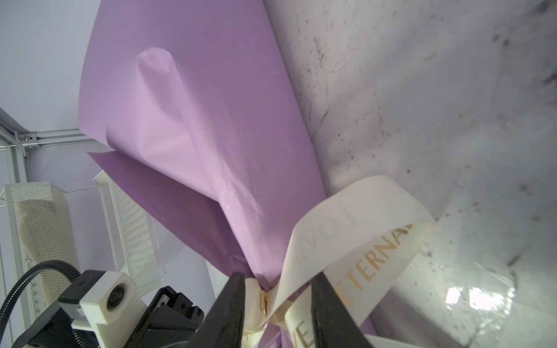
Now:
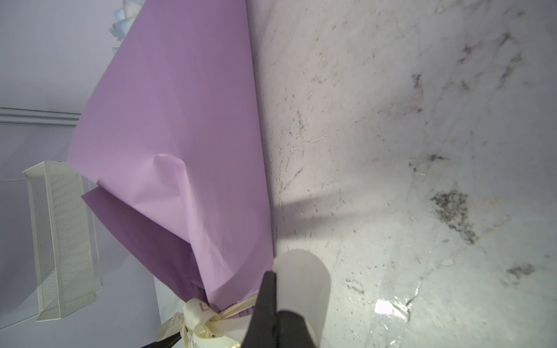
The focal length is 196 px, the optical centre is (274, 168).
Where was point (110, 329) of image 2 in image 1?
hidden
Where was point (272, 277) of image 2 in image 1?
on the gripper
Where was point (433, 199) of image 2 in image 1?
[551, 80]
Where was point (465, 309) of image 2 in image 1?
out of view
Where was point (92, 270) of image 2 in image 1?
[154, 260]
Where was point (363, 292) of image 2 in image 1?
[430, 254]
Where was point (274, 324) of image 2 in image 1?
on the gripper
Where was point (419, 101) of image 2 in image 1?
out of view
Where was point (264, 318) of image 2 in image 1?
on the gripper
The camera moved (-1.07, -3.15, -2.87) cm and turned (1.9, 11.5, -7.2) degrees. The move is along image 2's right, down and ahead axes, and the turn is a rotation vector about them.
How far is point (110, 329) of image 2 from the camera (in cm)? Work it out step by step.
Match in image 1: hidden, so can't triangulate
Depth by eye ≈ 56.4 cm
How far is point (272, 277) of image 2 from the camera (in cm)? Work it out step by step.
Match in image 1: it moves with the camera, so can't triangulate
Depth by eye ≈ 8.5 cm
